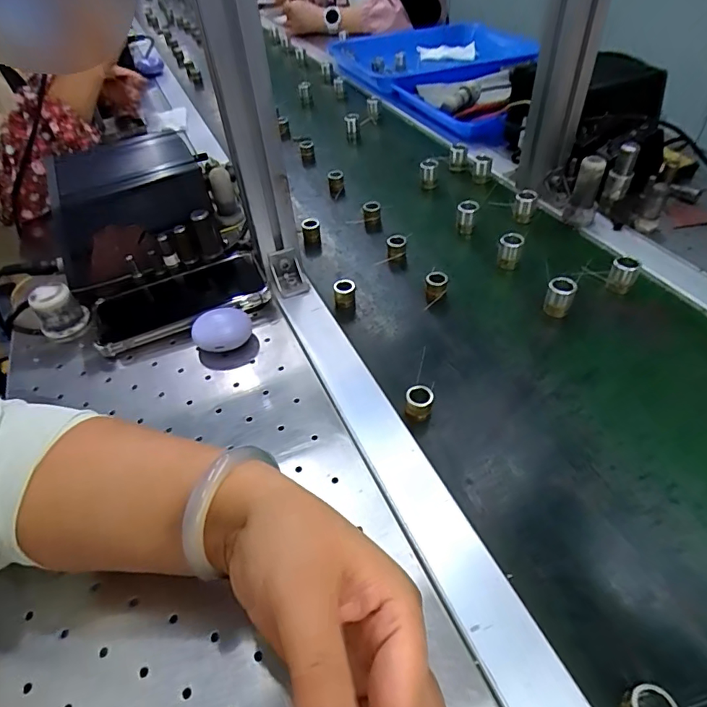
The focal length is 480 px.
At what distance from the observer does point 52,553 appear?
26.4 centimetres

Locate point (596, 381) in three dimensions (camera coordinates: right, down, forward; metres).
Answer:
(0.202, 0.023, 0.401)

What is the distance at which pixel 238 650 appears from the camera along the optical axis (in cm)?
26.9

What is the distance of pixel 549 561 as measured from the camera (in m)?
0.298

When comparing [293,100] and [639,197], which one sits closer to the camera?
[639,197]

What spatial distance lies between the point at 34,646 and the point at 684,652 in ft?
1.186

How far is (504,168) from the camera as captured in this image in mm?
625

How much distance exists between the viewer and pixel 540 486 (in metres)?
0.333

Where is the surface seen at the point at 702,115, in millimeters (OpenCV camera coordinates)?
(1343, -917, 1856)

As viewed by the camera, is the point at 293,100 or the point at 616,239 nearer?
the point at 616,239

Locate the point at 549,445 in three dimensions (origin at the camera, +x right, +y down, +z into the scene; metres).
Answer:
(0.145, 0.068, 0.355)

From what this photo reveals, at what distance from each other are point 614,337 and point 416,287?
7.44 inches

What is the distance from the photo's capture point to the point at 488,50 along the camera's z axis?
3.164 feet

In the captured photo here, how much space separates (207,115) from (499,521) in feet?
3.118

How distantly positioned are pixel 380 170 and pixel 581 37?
27.8 cm

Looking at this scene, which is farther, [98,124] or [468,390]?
[98,124]

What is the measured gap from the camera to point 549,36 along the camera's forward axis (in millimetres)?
489

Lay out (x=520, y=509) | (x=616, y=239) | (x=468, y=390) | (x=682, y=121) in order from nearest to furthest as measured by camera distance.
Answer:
(x=520, y=509)
(x=468, y=390)
(x=616, y=239)
(x=682, y=121)

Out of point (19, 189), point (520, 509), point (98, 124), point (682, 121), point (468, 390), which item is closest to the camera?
point (520, 509)

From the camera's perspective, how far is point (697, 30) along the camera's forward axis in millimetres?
1643

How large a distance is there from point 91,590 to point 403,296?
345 millimetres

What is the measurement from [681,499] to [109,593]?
14.57 inches

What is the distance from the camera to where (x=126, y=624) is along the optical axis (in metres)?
0.283
